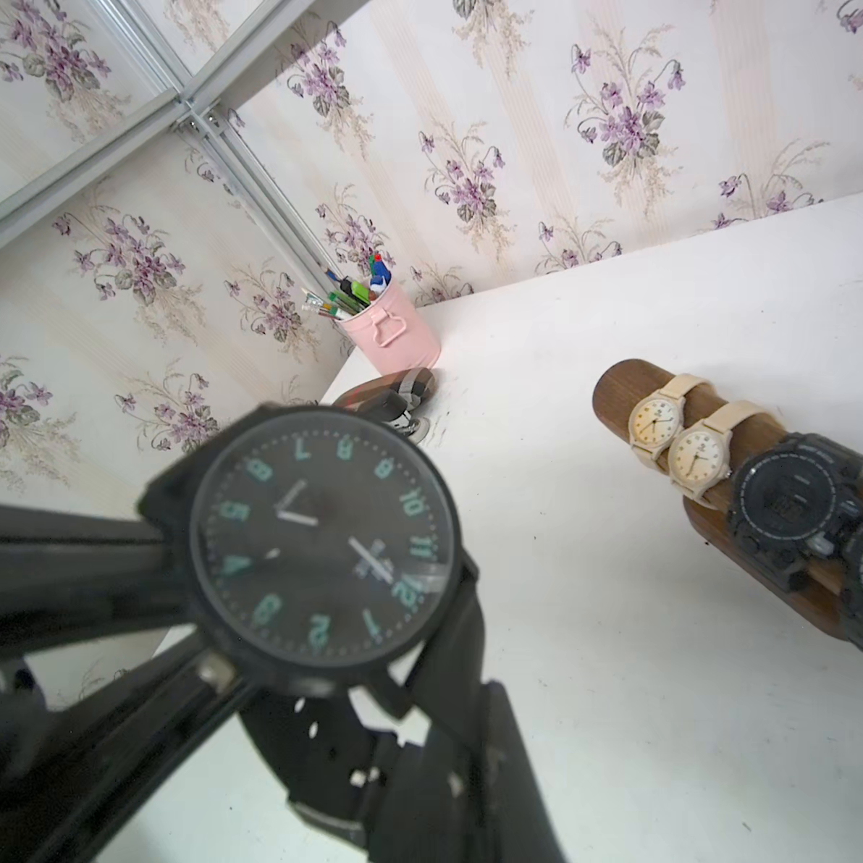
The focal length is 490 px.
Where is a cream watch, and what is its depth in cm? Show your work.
Position in the image: (658, 414)
Edges: (634, 453), (685, 374)
Apparent span = √((685 − 634)² + (453 − 374)²) = 94 px
Real span ≈ 5.6 cm
Depth = focal length × real span / apparent span = 490 × 5.6 / 94 = 29.2 cm
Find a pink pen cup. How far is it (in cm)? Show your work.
Position in the image: (387, 330)
Edges: (367, 357), (421, 317)
Apparent span = √((421 − 367)² + (357 − 317)²) = 67 px
Real span ≈ 8.4 cm
Depth = focal length × real span / apparent span = 490 × 8.4 / 67 = 61.4 cm
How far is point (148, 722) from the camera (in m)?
0.09
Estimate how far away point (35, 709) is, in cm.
9.0
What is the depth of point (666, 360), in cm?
44.5
